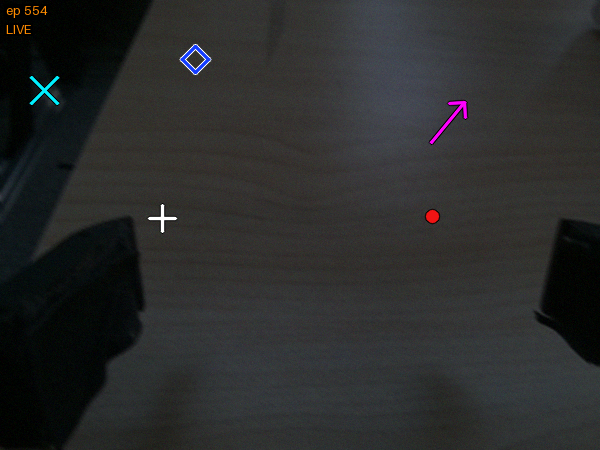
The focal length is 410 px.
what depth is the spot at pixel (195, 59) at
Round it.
The camera is 20 centimeters from the spot at pixel (195, 59).

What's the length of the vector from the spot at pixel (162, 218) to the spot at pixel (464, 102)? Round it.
About 15 centimeters apart.

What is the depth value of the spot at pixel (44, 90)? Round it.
108 centimeters or so.

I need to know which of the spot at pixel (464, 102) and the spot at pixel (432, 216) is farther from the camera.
The farther one is the spot at pixel (464, 102).

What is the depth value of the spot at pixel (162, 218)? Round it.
Estimated at 14 centimeters.

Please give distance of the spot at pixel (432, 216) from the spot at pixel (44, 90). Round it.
Looks like 124 centimeters.

